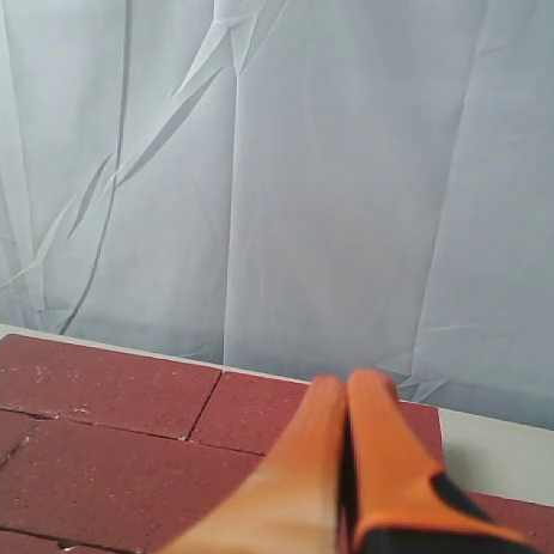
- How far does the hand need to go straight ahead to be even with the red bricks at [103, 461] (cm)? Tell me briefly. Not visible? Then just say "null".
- 30.8 cm.
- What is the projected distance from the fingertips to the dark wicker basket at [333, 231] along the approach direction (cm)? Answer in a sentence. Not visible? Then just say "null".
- null
